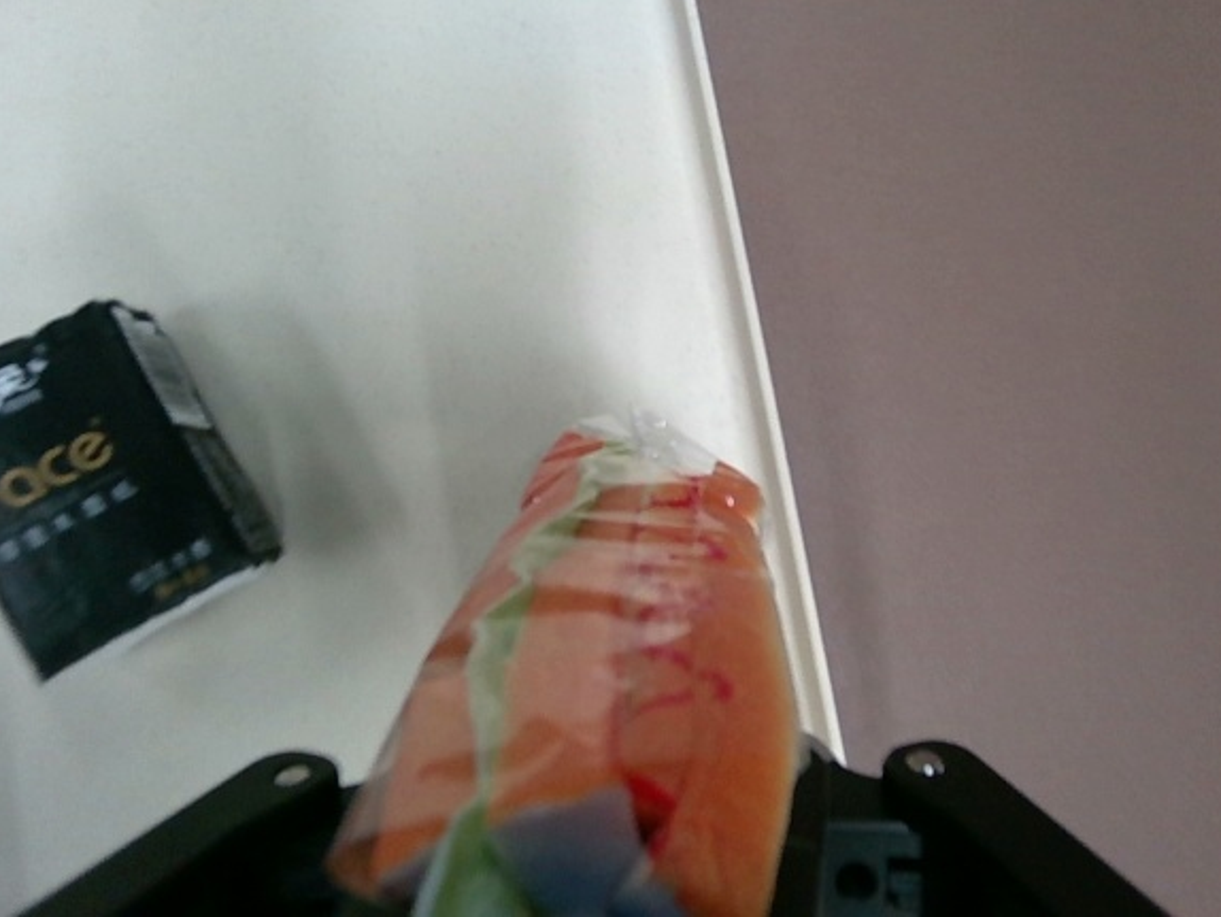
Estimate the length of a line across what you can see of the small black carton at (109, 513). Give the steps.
True span ≈ 7.2 cm
Edges: (16, 338), (163, 614)
Span in the image = √((163 − 16)² + (614 − 338)²) = 313 px
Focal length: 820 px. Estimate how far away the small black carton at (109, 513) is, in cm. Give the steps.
Depth = focal length × true span / span in the image = 820 × 7.2 / 313 = 18.9 cm
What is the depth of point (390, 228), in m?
0.227
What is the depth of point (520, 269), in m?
0.231
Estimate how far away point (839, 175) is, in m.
0.246
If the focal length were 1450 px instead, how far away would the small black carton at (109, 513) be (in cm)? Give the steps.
Depth = focal length × true span / span in the image = 1450 × 7.2 / 313 = 33.4 cm
